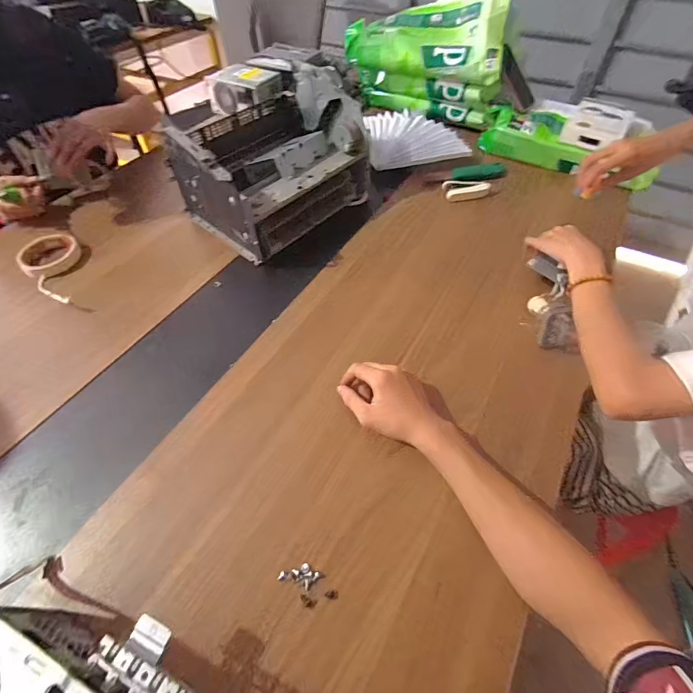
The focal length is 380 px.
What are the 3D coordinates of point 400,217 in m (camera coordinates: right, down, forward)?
(0.107, -0.255, 0.729)

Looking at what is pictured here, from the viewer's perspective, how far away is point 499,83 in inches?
32.31

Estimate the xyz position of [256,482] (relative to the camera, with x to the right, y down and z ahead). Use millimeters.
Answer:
(-103, 157, 455)

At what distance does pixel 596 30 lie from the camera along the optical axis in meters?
1.40

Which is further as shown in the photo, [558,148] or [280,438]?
[558,148]

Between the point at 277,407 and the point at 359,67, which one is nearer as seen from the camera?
the point at 277,407

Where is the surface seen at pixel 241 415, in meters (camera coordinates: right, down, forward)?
(-0.136, 0.088, 0.505)

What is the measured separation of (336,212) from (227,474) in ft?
1.66

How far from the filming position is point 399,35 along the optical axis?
89.7cm

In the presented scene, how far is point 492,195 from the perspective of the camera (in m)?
0.77

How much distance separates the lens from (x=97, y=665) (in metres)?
0.30

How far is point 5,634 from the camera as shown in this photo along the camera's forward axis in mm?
297

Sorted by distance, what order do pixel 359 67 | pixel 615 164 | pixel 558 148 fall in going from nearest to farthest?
pixel 615 164, pixel 558 148, pixel 359 67

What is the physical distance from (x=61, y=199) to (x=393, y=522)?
849 millimetres

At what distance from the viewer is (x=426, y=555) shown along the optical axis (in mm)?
405

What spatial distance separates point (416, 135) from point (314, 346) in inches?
24.35

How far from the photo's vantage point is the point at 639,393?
0.39m

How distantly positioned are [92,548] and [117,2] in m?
2.48

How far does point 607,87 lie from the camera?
6.146ft

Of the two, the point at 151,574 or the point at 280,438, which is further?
the point at 280,438

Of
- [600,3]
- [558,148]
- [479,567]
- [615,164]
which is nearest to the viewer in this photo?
[479,567]

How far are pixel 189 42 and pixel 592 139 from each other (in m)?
1.88

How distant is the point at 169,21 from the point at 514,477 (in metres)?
2.30
